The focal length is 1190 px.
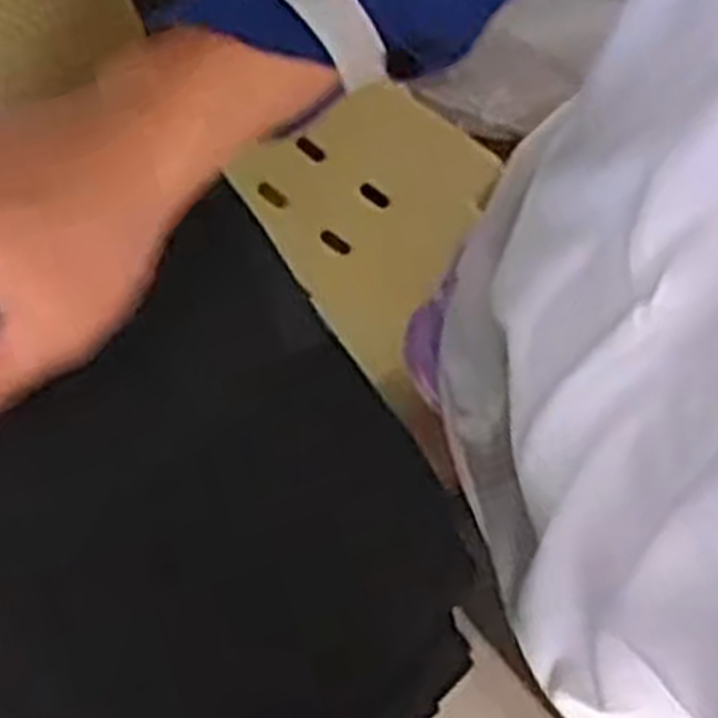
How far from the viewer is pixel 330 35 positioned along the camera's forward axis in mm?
401

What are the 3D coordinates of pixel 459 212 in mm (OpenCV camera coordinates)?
(86, -129, 1031)

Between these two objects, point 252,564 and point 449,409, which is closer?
point 252,564

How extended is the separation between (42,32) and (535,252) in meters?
0.565

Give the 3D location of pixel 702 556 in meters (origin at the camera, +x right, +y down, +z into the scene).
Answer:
(0.086, 0.049, 0.312)

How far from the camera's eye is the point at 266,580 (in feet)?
1.626

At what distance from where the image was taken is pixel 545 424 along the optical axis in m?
0.448

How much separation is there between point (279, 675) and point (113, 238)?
0.626 feet

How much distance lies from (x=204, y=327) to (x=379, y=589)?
0.130 m

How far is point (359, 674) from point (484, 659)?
0.352 ft

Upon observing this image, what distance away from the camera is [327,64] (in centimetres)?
40.4

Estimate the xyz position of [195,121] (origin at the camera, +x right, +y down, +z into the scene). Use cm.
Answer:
(-5.7, -8.2, 40.1)

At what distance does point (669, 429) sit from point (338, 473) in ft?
0.609

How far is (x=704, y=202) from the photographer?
1.018ft

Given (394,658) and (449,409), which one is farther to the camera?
(449,409)

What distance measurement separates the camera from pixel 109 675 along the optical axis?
47.1 centimetres

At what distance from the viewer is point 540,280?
1.503ft

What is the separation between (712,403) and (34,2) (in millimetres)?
698

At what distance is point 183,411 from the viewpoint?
0.499 meters

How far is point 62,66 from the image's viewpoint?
2.999 ft
